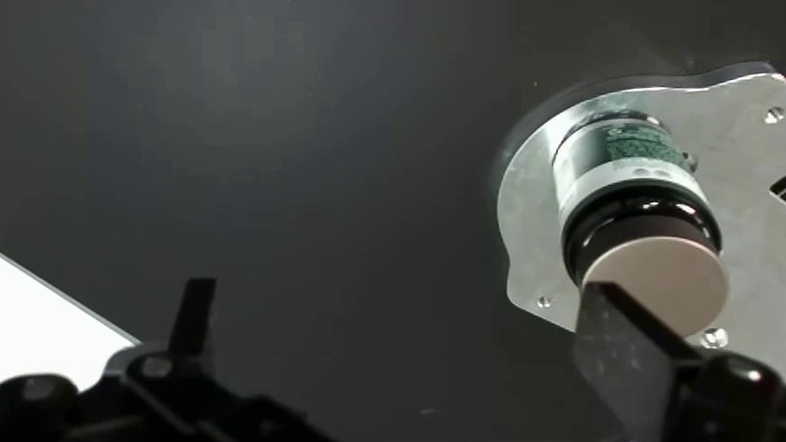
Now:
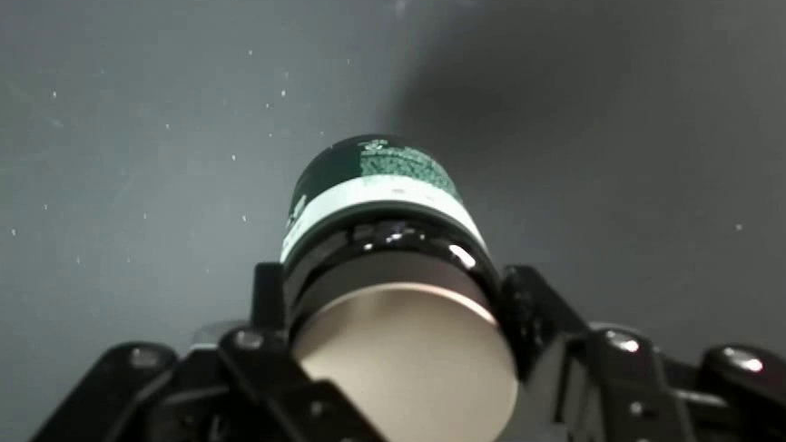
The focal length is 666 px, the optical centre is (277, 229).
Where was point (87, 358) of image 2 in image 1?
out of view
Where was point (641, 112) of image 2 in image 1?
out of view
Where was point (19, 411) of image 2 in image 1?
[43, 29]
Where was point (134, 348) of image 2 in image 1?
on the gripper
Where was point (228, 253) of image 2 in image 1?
out of view
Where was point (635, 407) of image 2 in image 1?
on the gripper
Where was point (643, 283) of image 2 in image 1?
out of view
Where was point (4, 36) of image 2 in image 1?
out of view
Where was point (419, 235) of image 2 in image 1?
moved
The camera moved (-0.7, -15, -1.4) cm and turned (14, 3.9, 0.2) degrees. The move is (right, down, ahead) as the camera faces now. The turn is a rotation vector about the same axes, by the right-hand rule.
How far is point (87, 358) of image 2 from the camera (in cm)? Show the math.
Match in image 1: out of view, so can't triangulate
Estimated depth ≈ 44.2 cm
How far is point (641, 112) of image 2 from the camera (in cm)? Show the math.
Match in image 1: out of view, so can't triangulate
Estimated depth ≈ 32.6 cm
